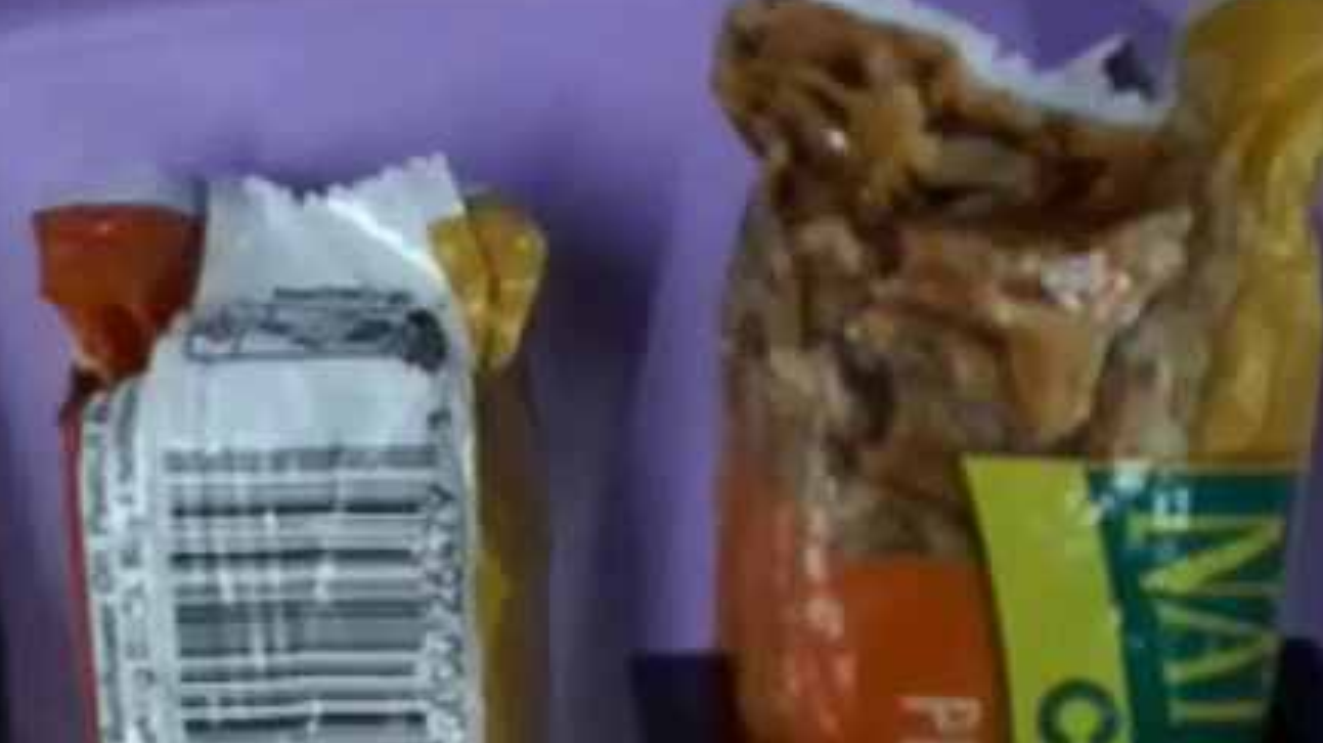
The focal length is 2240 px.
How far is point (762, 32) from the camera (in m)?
0.153
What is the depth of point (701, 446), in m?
0.215
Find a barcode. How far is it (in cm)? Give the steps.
Position in the image: (311, 532)
Endpoints: (173, 627), (461, 613)
Size in pixels = sqrt((461 - 173)^2 + (627 - 613)^2) = 288 px
Physical size ≈ 2.5 cm
Distance from the camera = focal length * physical size / size in pixels = 2240 * 2.5 / 288 = 19.4 cm
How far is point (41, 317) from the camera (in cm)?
21.9
